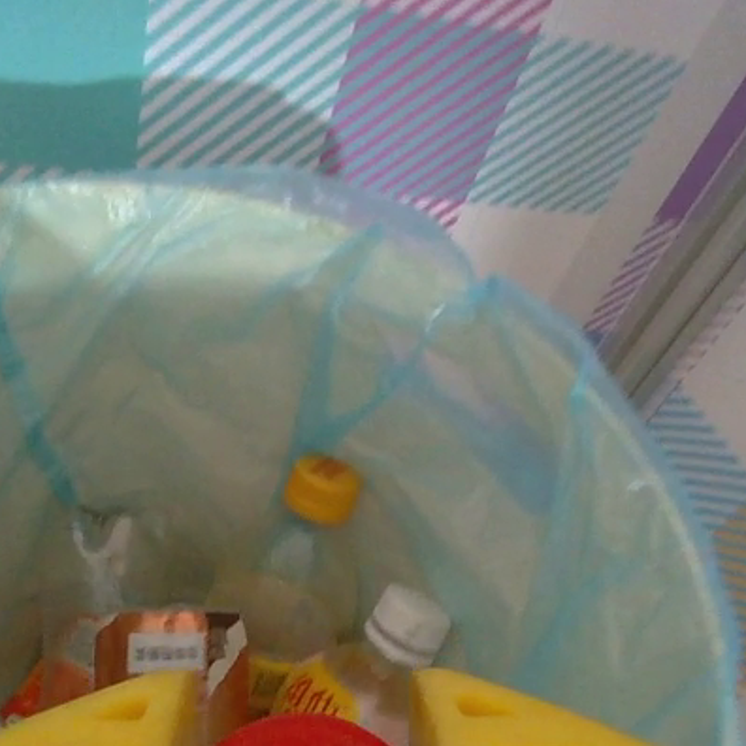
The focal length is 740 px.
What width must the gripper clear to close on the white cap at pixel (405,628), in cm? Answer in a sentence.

For the white cap at pixel (405,628), the width is 2.9 centimetres.

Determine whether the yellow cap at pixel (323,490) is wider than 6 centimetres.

no

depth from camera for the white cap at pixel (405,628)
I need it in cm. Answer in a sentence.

The depth of the white cap at pixel (405,628) is 27.6 centimetres.

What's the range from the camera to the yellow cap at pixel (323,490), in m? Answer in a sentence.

The yellow cap at pixel (323,490) sits 0.310 metres from the camera.

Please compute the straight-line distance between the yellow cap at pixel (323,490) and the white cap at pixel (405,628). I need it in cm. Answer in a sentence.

The distance separating the yellow cap at pixel (323,490) and the white cap at pixel (405,628) is roughly 6.6 centimetres.

